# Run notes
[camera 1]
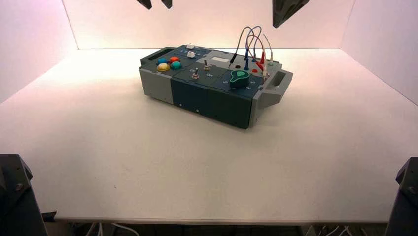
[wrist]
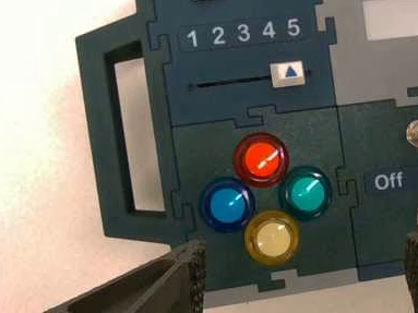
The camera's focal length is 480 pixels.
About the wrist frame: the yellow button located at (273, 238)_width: 3 cm.
